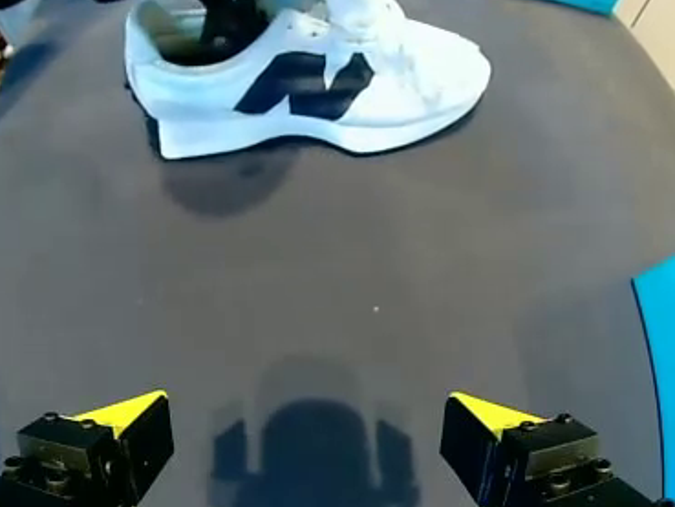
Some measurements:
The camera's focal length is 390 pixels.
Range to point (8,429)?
About 200 mm
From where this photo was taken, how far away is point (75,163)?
About 284 mm
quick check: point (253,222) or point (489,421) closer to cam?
Point (489,421)
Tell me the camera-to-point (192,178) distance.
About 283 mm
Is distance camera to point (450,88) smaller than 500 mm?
Yes
